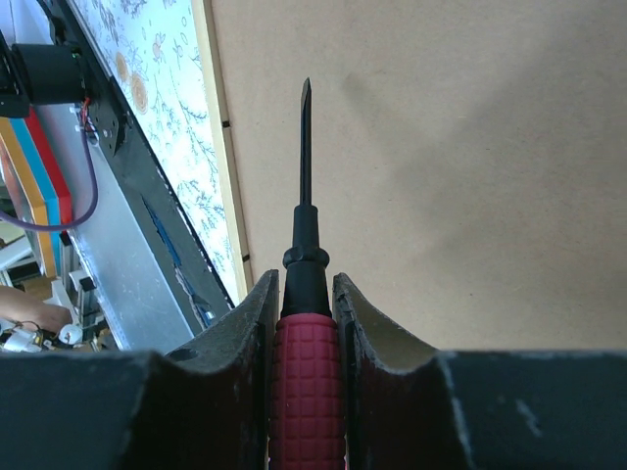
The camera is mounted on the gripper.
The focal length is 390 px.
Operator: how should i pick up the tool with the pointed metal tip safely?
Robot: hold it by the handle and keep the tip pointed away from people.
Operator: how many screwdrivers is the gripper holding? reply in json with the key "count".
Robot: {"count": 1}
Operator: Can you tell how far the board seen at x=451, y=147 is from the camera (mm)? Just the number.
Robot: 152
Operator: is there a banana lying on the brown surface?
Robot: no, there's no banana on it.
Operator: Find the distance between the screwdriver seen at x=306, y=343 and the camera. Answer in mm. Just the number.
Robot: 107
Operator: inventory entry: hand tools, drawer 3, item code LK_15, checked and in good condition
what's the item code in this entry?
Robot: the item code is LK_15.
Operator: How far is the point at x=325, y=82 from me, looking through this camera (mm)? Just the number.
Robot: 189
